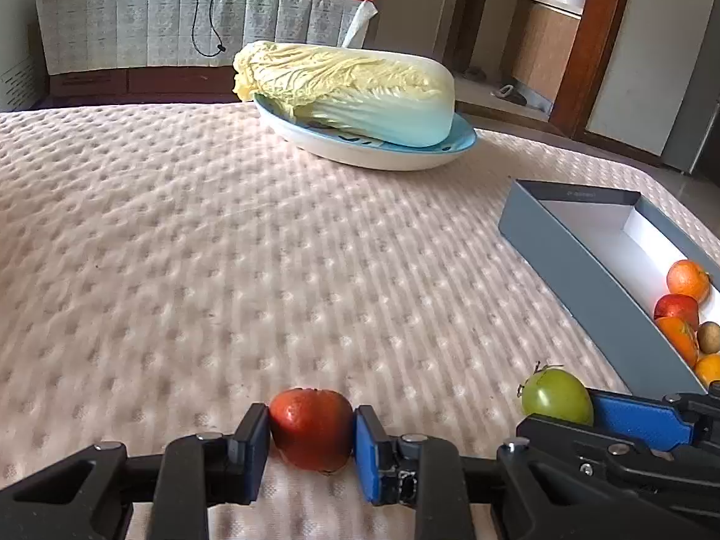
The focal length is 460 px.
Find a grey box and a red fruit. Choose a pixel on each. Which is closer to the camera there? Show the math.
Grey box: at (592, 286), depth ~ 23.8 cm
Red fruit: at (311, 437), depth ~ 14.1 cm
Compare the depths: 14.1 < 23.8
Closer to the camera: red fruit
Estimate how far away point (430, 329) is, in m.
0.233
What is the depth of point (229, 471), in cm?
10.5
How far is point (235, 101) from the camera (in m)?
1.592
